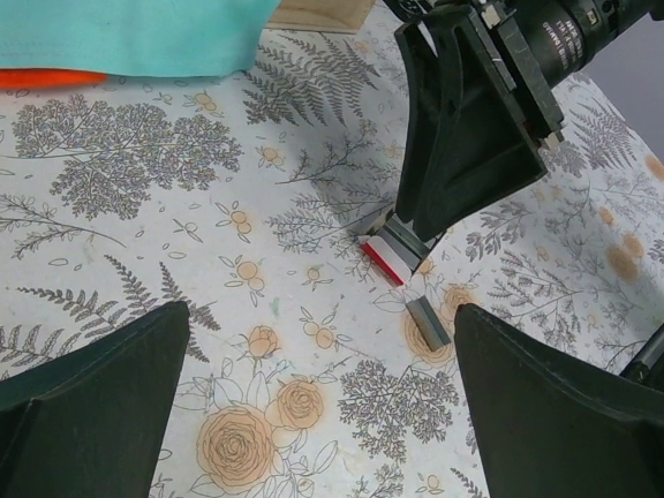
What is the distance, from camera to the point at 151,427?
119 mm

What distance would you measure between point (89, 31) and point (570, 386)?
311 mm

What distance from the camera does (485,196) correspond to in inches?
11.40

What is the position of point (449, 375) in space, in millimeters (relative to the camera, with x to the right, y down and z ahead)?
(76, 82, 322)

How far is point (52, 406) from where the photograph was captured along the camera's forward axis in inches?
2.98

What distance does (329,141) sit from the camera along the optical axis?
377mm

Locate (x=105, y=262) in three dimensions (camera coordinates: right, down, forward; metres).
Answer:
(-0.119, 0.007, 0.259)

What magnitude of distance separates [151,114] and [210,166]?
0.165ft

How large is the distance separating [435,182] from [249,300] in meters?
0.126

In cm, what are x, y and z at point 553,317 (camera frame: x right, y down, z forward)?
(17.6, 5.4, 39.2)

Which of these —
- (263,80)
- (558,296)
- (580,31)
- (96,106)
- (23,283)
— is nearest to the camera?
(23,283)

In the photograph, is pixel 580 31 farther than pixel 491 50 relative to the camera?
Yes

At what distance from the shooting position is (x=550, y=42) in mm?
263

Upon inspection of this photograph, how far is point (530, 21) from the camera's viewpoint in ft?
0.862

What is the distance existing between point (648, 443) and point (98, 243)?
10.24 inches

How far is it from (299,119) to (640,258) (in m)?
0.368

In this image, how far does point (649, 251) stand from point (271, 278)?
1.375 feet

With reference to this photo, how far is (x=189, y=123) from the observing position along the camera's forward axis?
0.327 metres

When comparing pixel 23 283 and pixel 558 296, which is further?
pixel 558 296

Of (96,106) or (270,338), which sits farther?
(96,106)

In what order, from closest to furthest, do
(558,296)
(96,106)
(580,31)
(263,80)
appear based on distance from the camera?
1. (580,31)
2. (96,106)
3. (263,80)
4. (558,296)

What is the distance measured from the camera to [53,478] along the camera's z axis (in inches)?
3.01

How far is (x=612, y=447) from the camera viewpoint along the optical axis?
0.225ft
